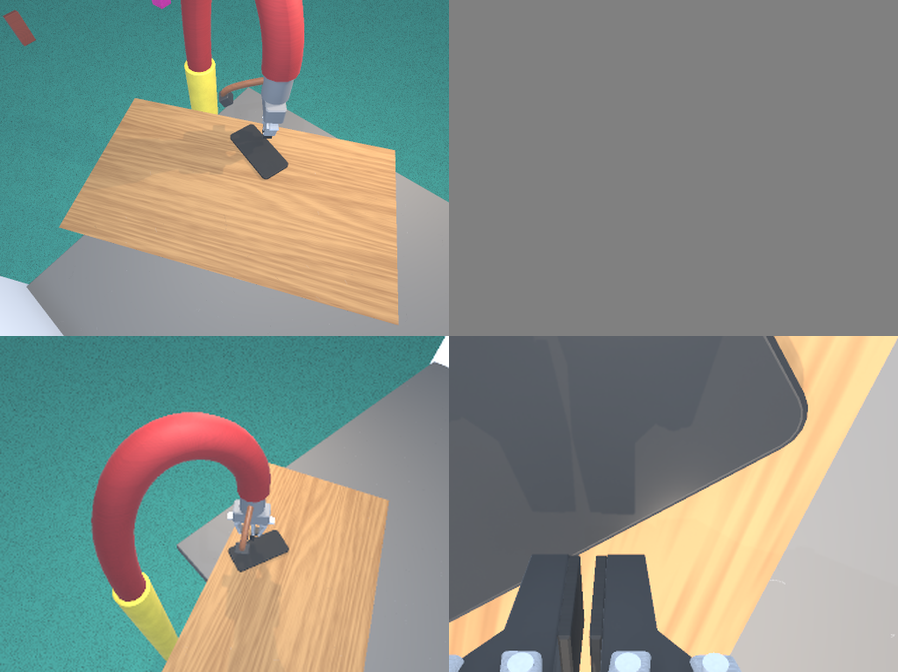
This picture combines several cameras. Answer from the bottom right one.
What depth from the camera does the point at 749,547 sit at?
0.16 metres

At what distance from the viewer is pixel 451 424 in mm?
127

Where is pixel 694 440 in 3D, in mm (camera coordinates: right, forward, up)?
(5, 133, 15)

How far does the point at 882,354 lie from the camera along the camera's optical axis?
0.13 meters

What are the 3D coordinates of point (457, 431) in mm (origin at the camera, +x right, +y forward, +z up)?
(-51, 129, 17)

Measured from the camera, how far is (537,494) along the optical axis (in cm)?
13.9

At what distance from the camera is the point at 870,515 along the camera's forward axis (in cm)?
15.7

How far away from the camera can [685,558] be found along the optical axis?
0.535 feet

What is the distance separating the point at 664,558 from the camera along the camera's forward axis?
163 millimetres

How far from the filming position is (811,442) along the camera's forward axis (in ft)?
0.47

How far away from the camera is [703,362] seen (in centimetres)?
12.2
